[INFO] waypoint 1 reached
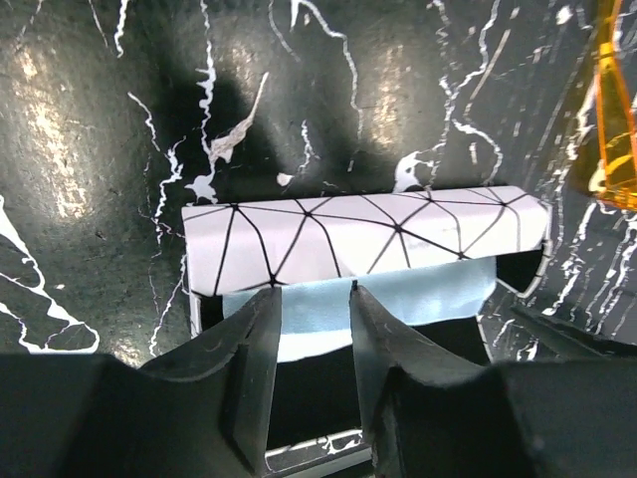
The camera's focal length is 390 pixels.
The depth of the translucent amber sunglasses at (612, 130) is 190mm.
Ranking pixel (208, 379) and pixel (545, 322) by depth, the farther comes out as pixel (545, 322).
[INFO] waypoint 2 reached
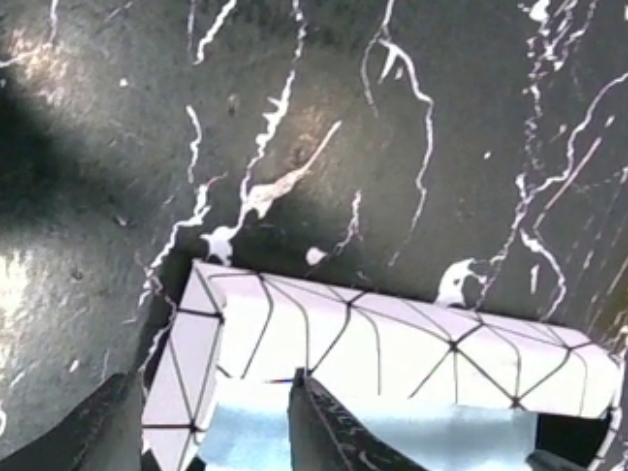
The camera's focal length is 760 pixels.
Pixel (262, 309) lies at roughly 186mm from the camera.
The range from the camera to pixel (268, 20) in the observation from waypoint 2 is 192mm.
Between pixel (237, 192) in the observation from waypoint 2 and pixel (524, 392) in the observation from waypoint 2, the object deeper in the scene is pixel (524, 392) in the observation from waypoint 2.
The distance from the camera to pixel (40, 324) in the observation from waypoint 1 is 146mm.
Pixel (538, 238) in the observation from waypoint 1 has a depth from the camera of 180mm.
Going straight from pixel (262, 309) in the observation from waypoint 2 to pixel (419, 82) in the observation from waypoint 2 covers 82mm.
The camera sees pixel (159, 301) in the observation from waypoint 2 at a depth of 203mm.
